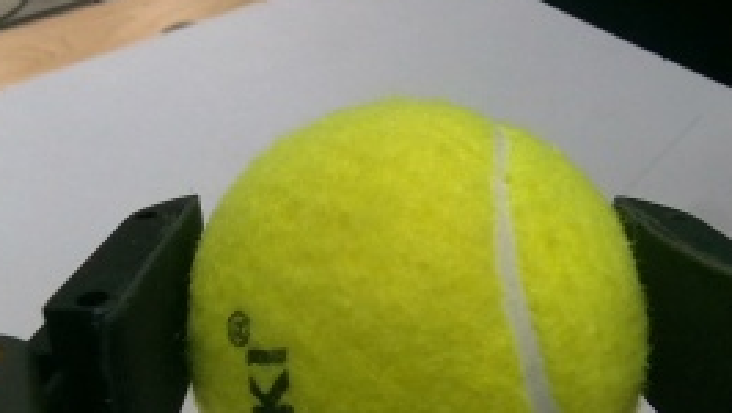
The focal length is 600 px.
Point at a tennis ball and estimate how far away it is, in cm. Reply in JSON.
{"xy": [416, 323], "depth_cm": 6.0}
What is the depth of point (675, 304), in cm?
8.7
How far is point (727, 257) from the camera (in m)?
0.082
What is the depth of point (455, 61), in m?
0.428
